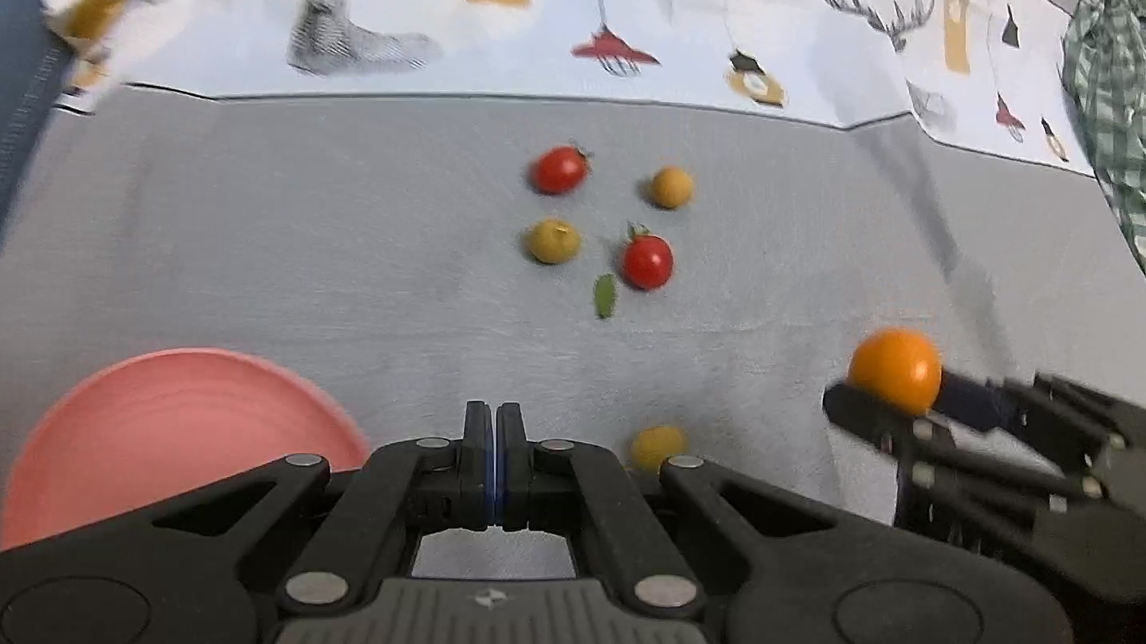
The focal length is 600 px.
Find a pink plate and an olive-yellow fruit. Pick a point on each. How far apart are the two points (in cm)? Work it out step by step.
Pink plate: at (176, 433), depth: about 25.2 cm
Olive-yellow fruit: at (553, 242), depth: about 34.6 cm
Difference in the image plane: about 21.2 cm
Depth difference = 34.6 - 25.2 = 9.4 cm
Distance = sqrt(difference in the image plane^2 + depth difference^2) = sqrt(21.2^2 + 9.4^2) = 23.2 cm
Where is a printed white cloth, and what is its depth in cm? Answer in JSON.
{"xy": [511, 2], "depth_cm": 50.3}
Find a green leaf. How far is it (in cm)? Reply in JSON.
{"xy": [603, 295], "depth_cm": 34.6}
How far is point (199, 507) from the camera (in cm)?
7.6
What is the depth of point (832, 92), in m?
0.501
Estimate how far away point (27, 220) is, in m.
0.298
